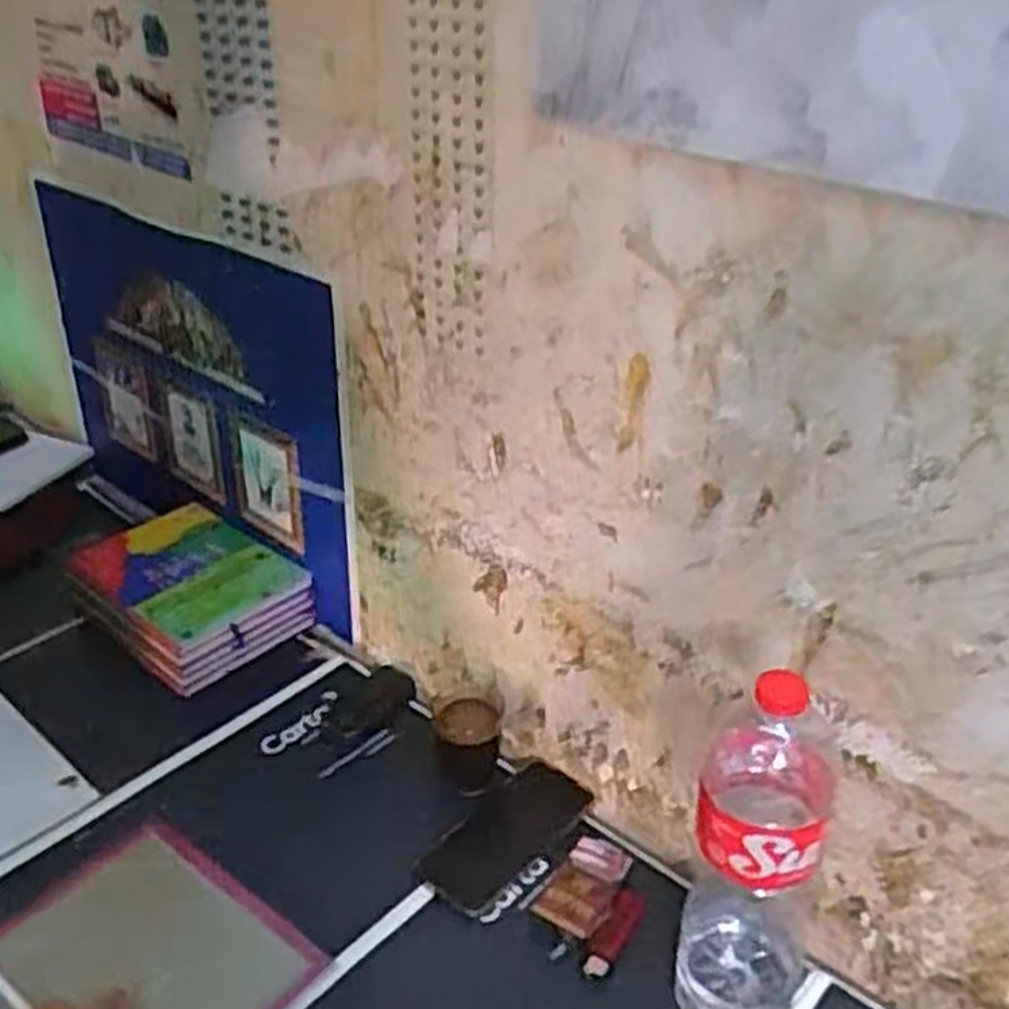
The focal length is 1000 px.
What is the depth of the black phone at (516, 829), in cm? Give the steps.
Opposite edges: (438, 895), (568, 775)
Actual span across the line of sight ≈ 16.1 cm
Apparent span = √((568 − 438)² + (895 − 775)²) = 177 px
Depth = focal length × actual span / apparent span = 1000 × 16.1 / 177 = 91.0 cm
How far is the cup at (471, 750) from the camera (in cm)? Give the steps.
Opposite edges: (466, 696), (466, 793)
Actual span across the line of sight ≈ 9.2 cm
Apparent span = 793 − 696 = 97 px
Depth = focal length × actual span / apparent span = 1000 × 9.2 / 97 = 94.8 cm
